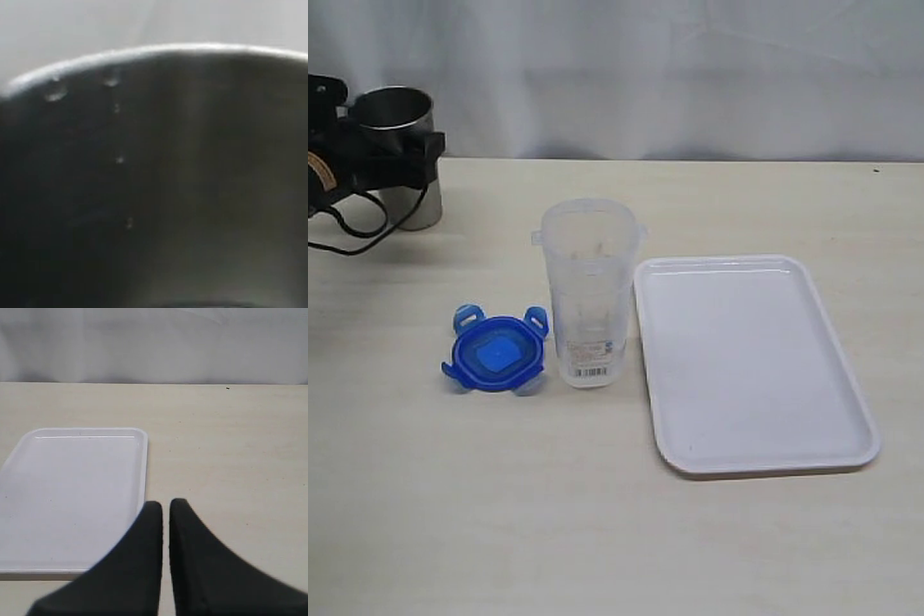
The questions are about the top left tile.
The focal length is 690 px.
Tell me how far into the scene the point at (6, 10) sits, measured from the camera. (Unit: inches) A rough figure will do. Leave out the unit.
8
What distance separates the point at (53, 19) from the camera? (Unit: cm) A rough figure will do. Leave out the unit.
21
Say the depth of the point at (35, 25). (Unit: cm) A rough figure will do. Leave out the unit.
21
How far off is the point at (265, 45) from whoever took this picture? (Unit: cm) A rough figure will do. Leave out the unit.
24
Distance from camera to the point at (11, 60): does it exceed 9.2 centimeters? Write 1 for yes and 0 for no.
1
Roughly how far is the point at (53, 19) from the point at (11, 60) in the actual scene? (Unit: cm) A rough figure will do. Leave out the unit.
2
